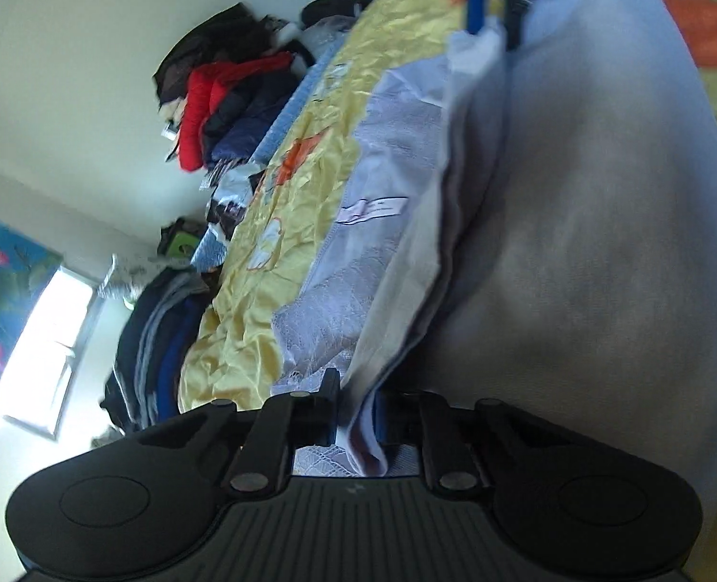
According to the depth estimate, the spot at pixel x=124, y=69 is 5 ft from the camera.
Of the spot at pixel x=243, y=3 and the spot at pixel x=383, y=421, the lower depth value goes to the spot at pixel x=383, y=421.
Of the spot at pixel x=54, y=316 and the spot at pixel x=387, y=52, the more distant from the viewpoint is the spot at pixel x=54, y=316.
